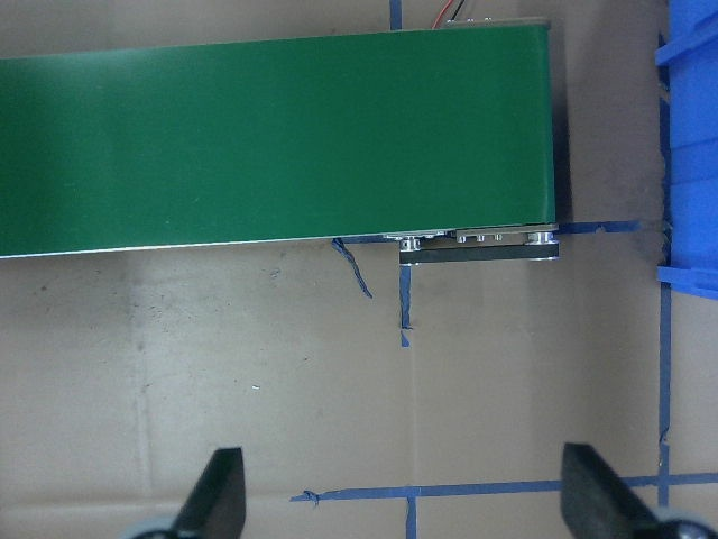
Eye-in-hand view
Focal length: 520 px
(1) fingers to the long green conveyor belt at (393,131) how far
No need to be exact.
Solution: My estimate: 29 cm.
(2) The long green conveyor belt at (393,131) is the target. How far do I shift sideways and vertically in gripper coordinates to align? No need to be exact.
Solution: Move 1 cm right and 14 cm up.
